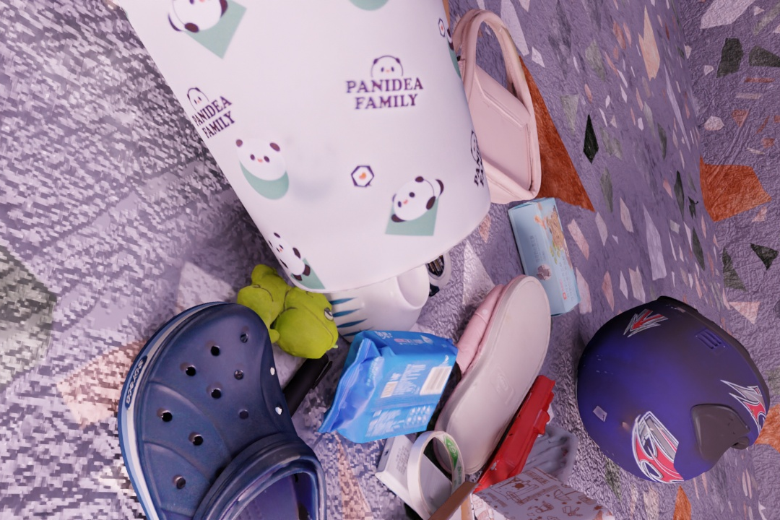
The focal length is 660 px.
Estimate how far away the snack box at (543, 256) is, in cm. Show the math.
Opposite edges: (530, 200), (561, 314)
Physical span parallel to the image plane ≈ 17.9 cm
Span in pixels = √((561 - 530)² + (314 - 200)²) = 118 px
Depth = focal length × physical span / span in pixels = 660 × 17.9 / 118 = 100.1 cm
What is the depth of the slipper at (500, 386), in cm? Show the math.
Opposite edges: (539, 281), (453, 438)
Physical span parallel to the image plane ≈ 21.2 cm
Span in pixels = √((539 - 453)² + (438 - 281)²) = 179 px
Depth = focal length × physical span / span in pixels = 660 × 21.2 / 179 = 78.2 cm
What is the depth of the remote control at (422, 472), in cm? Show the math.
Opposite edges: (425, 432), (425, 519)
Physical span parallel to the image plane ≈ 8.7 cm
Span in pixels = 519 - 432 = 87 px
Depth = focal length × physical span / span in pixels = 660 × 8.7 / 87 = 66.0 cm
